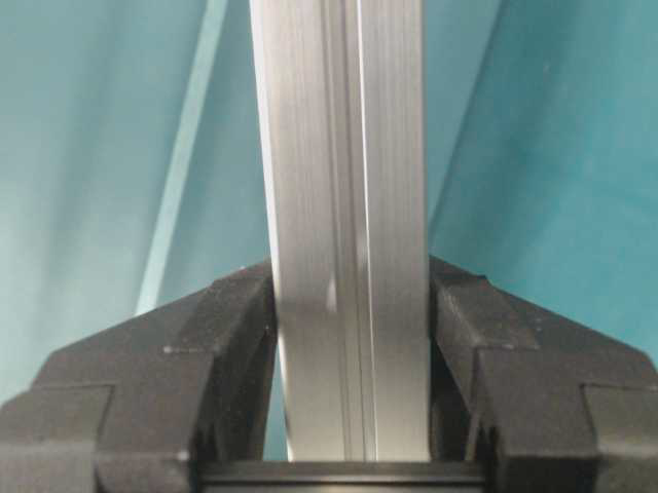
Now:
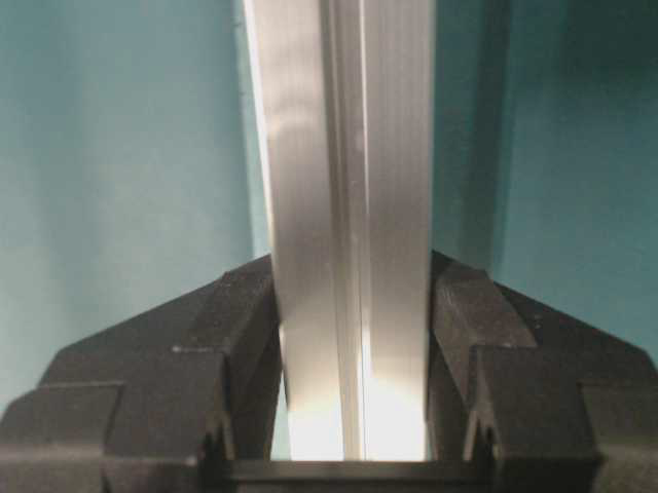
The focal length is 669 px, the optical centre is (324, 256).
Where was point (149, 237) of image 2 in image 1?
[108, 211]
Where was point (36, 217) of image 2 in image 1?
[58, 189]
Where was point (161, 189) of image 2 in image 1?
[122, 190]
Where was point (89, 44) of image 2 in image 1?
[113, 122]
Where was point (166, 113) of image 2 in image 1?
[135, 157]
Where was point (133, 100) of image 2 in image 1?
[123, 148]
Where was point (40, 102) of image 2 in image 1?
[82, 139]
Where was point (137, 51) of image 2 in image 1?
[132, 130]
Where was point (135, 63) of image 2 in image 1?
[129, 134]
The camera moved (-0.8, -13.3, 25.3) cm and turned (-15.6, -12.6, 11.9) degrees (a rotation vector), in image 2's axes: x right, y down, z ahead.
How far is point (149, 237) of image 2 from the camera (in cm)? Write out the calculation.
In image 1: (108, 211)
Lens distortion: small
With the camera's turn undone = (108, 211) rotated by (15.6, 12.6, -11.9) degrees = (232, 59)
Shift in y = 59 − 237 = -178 px
Pixels from centre = 59 − 256 = -197 px
Depth = (focal length × move down − pixels from centre × move ahead) ÷ shift = (669 × (-13.3) − (-197) × 25.3) ÷ (-178) = (-8897.7 − (-4984.1)) ÷ (-178) = -3913.6 ÷ (-178) = 22.0 cm
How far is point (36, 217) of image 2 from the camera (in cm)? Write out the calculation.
In image 1: (58, 189)
Lens distortion: small
With the camera's turn undone = (58, 189) rotated by (15.6, 12.6, -11.9) degrees = (181, 49)
Shift in y = 49 − 217 = -168 px
Pixels from centre = 49 − 256 = -207 px
Depth = (focal length × move down − pixels from centre × move ahead) ÷ shift = (669 × (-13.3) − (-207) × 25.3) ÷ (-168) = (-8897.7 − (-5237.1)) ÷ (-168) = -3660.6 ÷ (-168) = 21.8 cm
